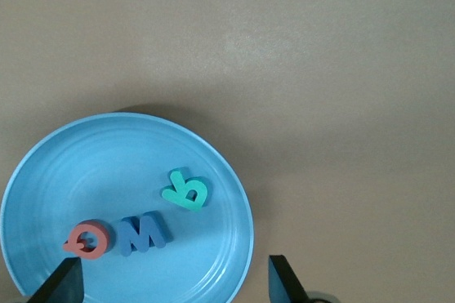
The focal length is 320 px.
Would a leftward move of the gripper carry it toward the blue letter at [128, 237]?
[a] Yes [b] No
[a]

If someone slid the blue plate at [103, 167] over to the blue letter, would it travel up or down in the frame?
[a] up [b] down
[b]

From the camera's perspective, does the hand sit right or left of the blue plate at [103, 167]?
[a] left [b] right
[b]

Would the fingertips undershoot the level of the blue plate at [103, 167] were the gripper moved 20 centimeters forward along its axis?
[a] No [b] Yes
[a]

